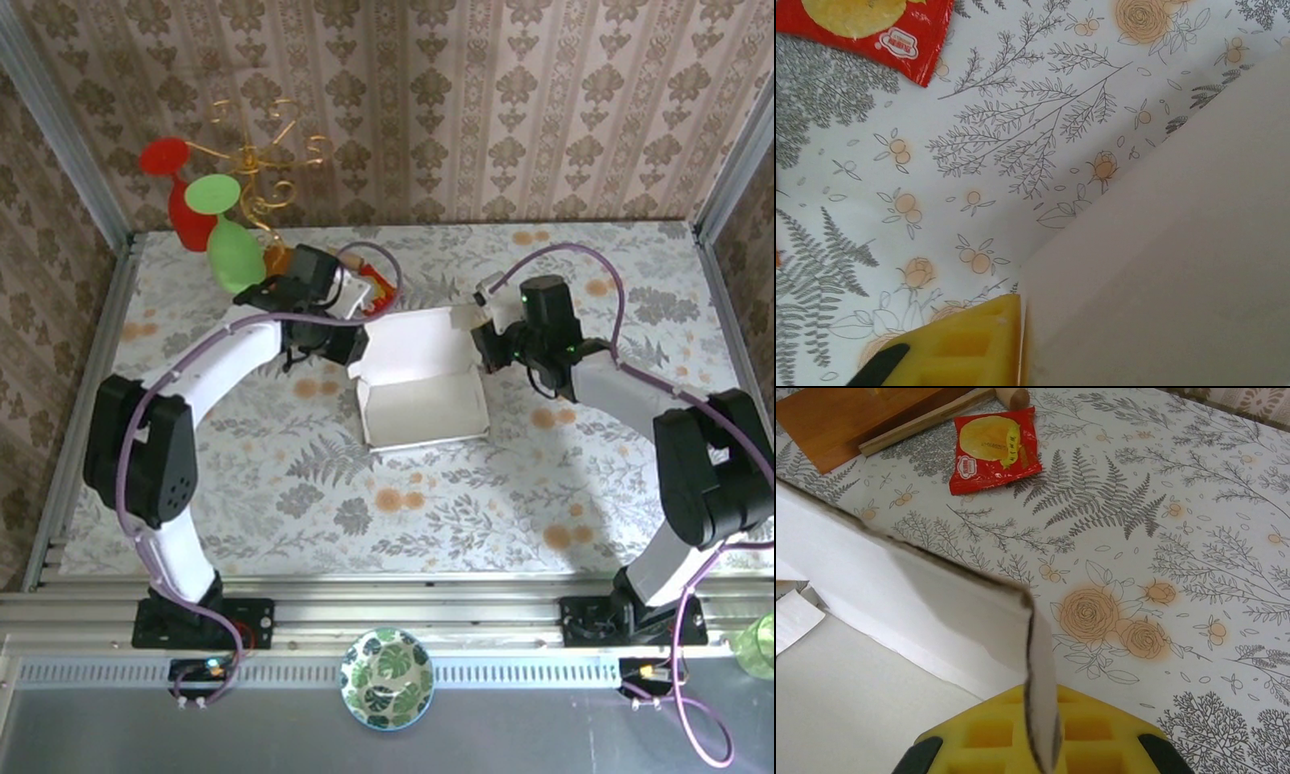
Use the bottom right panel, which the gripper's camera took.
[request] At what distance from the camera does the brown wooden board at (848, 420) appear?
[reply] 12.6 inches.
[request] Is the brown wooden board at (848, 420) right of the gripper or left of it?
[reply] Left.
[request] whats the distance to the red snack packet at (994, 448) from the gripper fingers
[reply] 10.1 inches.
